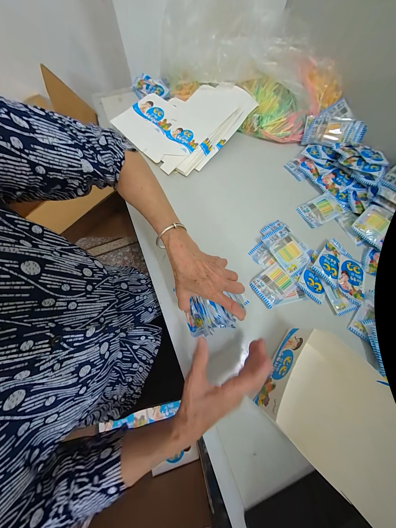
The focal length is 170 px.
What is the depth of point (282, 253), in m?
0.369
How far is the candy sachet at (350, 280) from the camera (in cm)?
36.3
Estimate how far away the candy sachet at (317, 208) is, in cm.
42.4
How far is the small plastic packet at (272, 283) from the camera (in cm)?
35.4
